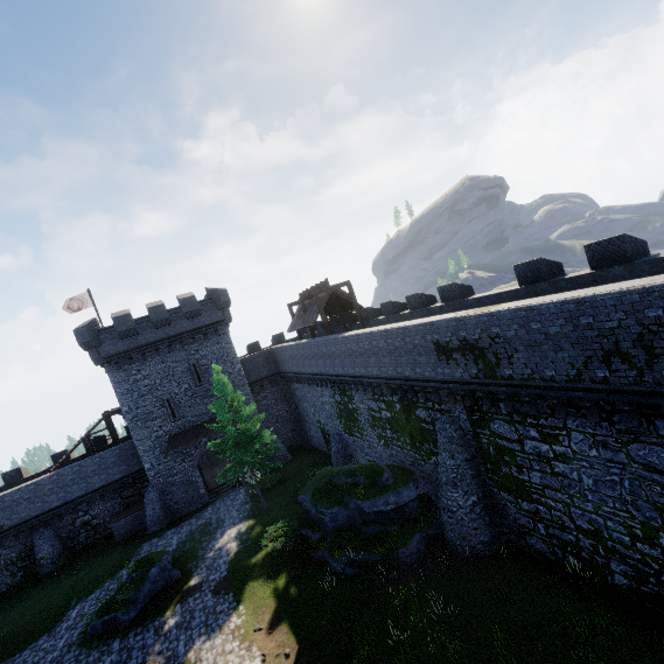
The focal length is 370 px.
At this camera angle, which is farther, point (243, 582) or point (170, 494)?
point (170, 494)

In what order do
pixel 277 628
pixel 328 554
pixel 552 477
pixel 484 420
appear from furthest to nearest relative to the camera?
pixel 328 554, pixel 277 628, pixel 484 420, pixel 552 477

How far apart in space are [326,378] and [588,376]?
19321 mm

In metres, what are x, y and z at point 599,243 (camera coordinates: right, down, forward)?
(9.23, -3.05, 12.59)

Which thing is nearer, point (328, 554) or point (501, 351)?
point (501, 351)

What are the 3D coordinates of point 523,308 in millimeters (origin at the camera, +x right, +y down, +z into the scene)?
(5804, -695, 11123)

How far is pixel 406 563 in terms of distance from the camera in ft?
54.1

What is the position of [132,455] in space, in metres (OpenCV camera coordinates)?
(-17.30, 10.78, 33.04)

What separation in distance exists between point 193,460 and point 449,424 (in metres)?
24.0

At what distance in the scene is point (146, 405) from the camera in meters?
31.0

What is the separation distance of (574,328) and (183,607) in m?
21.9

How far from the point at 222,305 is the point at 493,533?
1039 inches

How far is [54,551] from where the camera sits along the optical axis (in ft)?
98.0

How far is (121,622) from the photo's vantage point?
19.0 meters

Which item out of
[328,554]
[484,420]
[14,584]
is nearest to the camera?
[484,420]

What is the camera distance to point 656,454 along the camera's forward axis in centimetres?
962

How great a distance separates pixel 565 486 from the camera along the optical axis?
41.0 feet

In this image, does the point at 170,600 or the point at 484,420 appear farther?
the point at 170,600

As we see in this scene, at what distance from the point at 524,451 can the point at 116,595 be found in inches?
883

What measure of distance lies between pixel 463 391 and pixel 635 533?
6614 millimetres

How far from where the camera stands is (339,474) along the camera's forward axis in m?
21.2

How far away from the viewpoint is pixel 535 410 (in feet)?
40.6

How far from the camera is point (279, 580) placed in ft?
61.8
